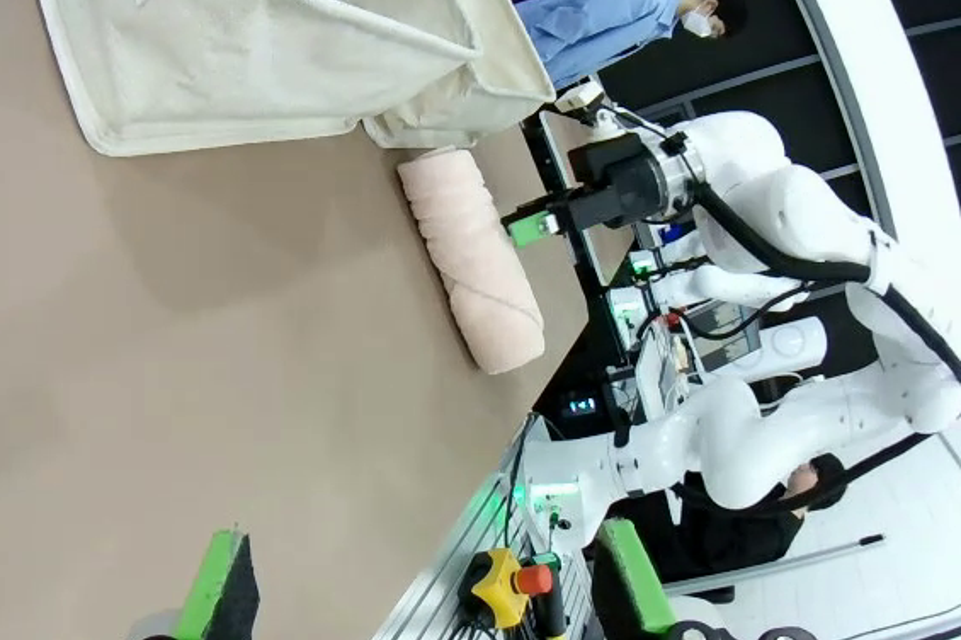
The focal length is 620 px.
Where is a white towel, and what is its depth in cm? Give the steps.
Position in the image: (490, 293)
Endpoints: (433, 154), (518, 367)
Span in pixels = sqrt((518 - 433)^2 + (367 - 154)^2) = 229 px
Physical span: about 21.1 cm
Distance = focal length * physical span / span in pixels = 620 * 21.1 / 229 = 57.1 cm
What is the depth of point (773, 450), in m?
0.75
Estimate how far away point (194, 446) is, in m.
0.29
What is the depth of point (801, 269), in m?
0.48
